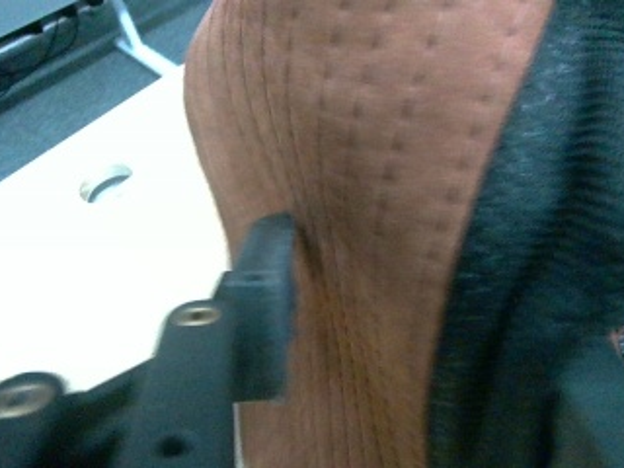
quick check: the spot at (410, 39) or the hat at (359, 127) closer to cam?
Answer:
The spot at (410, 39)
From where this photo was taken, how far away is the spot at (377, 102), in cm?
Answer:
9.1 centimetres
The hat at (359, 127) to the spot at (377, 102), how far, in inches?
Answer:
0.3 inches
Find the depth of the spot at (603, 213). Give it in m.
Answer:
0.065 metres
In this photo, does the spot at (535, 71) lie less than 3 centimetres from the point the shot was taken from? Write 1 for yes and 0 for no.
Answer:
0
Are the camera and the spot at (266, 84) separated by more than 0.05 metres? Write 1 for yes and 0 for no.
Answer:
1
